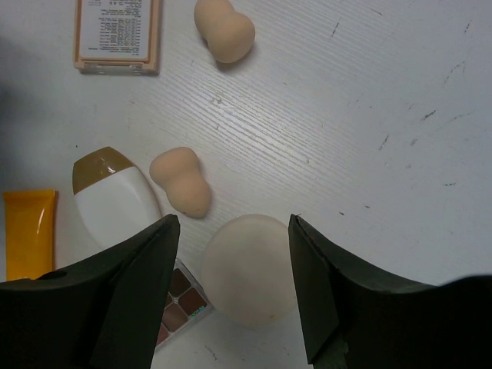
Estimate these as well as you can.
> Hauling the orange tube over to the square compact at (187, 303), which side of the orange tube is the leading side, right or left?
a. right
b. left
a
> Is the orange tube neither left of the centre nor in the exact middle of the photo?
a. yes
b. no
b
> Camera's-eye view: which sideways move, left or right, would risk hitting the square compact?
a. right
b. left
b
